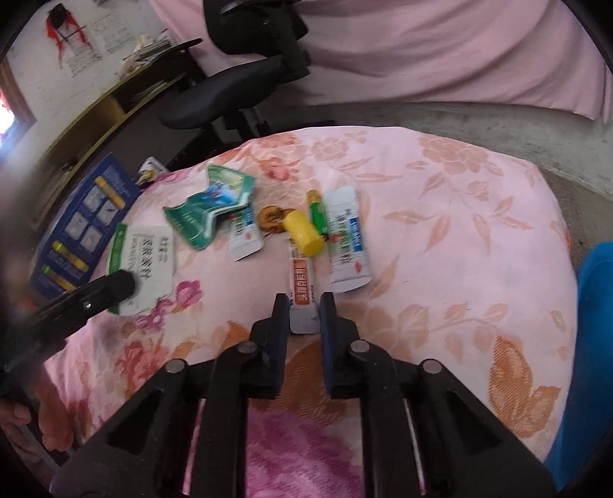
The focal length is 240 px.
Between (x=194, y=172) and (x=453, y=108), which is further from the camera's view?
(x=453, y=108)

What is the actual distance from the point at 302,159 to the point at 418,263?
13.5cm

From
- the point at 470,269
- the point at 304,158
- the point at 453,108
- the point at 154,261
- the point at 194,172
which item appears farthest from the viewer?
the point at 453,108

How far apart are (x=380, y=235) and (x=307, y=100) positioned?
3.162ft

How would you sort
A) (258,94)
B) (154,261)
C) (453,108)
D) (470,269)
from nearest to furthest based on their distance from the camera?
(470,269), (154,261), (258,94), (453,108)

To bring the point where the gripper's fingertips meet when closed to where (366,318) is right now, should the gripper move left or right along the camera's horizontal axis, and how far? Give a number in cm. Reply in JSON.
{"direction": "right", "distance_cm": 3.1}

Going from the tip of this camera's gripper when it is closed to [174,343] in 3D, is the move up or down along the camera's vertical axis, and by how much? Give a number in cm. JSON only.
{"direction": "down", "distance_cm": 2.2}

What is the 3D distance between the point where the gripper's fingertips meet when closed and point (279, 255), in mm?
39

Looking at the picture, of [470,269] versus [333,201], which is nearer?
[470,269]

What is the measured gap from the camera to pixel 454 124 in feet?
2.44

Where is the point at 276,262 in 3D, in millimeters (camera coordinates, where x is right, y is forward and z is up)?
(-16, 146, -12)

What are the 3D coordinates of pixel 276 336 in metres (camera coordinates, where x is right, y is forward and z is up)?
(-0.010, 0.087, -0.036)

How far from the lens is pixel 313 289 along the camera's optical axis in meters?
0.13

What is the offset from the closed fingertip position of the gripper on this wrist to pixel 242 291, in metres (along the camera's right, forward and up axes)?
(-0.036, 0.004, 0.008)

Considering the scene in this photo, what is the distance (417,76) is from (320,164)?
776 mm

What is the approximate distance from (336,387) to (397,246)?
0.10 m

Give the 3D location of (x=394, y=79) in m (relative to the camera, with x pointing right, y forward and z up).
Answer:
(0.339, 0.658, 0.601)

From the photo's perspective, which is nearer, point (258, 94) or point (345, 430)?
point (345, 430)

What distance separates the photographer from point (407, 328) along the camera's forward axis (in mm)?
101

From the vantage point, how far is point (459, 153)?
6.17 inches

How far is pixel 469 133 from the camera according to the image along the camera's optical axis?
0.74 meters

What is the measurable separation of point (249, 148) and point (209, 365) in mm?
224

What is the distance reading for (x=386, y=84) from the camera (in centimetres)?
68.9

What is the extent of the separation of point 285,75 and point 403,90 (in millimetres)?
455

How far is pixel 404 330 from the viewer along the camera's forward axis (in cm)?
10.1

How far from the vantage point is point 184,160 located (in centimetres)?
120.3

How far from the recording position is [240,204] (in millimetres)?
177
